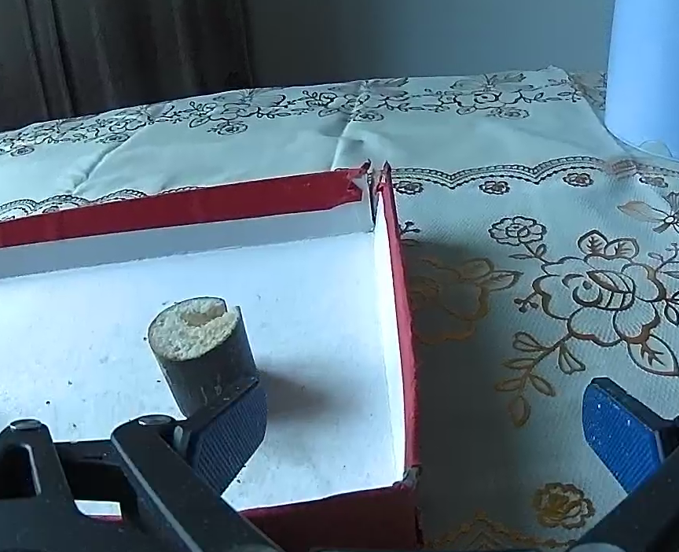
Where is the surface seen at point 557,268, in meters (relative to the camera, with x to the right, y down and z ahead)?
(0.100, -0.003, 0.259)

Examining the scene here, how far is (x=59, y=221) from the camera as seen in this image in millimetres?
301

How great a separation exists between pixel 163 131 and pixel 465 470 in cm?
42.3

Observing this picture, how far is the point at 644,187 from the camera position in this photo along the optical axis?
1.044ft

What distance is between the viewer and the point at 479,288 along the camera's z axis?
0.26 m

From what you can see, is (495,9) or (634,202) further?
(495,9)

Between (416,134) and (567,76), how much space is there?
20.0 cm

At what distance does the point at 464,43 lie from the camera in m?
1.01

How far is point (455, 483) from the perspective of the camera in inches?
6.82

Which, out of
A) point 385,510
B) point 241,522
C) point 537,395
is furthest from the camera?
point 537,395

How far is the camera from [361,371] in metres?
0.22

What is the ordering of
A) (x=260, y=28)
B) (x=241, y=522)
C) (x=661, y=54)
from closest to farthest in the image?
(x=241, y=522) → (x=661, y=54) → (x=260, y=28)

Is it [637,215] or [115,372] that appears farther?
[637,215]

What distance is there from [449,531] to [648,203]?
234 millimetres

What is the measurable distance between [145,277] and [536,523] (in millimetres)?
220

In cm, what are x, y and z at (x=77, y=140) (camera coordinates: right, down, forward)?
(-26.4, -12.9, 53.3)

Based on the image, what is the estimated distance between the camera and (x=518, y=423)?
189 mm

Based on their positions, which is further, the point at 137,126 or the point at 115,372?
the point at 137,126

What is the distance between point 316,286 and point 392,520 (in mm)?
139

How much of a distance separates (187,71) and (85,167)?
81.4cm

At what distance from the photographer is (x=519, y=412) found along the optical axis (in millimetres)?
194

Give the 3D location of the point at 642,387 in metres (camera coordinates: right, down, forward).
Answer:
(0.108, 0.042, 0.191)

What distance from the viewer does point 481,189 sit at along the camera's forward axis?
0.34m
